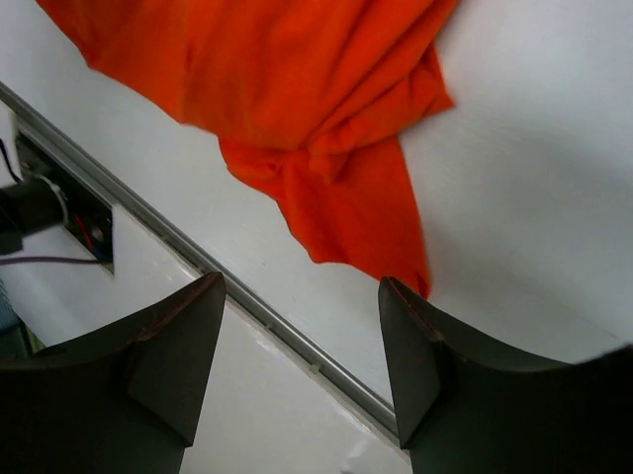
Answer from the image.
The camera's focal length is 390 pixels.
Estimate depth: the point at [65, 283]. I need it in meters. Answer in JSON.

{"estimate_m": 0.619}

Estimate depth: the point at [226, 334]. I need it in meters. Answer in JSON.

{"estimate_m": 0.392}

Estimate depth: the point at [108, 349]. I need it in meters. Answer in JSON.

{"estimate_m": 0.077}

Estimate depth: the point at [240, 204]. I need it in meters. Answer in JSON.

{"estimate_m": 0.312}

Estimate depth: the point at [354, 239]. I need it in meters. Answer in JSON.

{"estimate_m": 0.250}

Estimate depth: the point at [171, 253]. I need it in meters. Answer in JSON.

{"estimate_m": 0.394}

